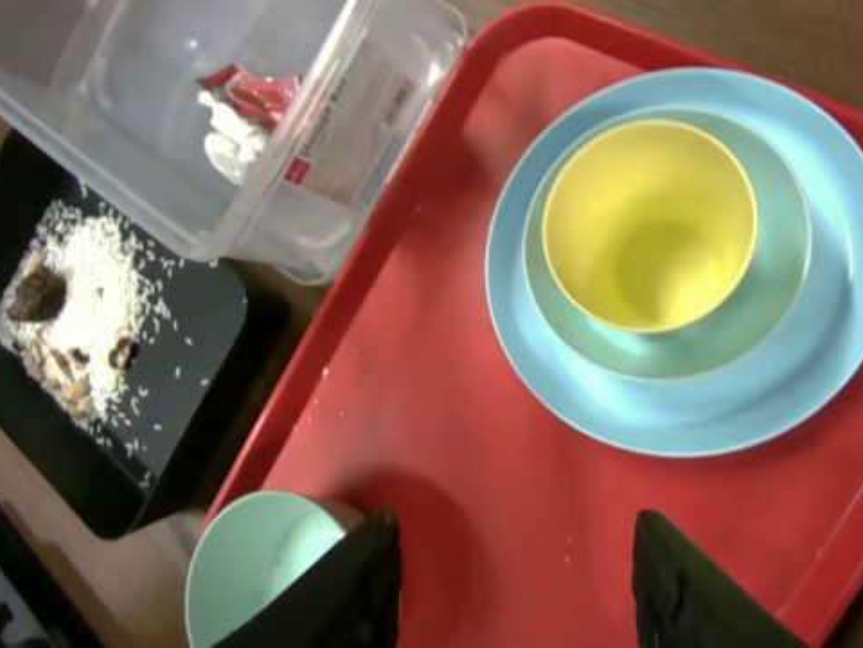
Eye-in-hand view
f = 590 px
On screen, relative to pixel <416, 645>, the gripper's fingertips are higher.
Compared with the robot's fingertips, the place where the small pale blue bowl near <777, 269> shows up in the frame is higher.
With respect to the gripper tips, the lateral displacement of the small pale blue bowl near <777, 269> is 102 millimetres to the right.
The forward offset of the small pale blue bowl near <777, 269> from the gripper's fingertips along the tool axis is 146 millimetres.
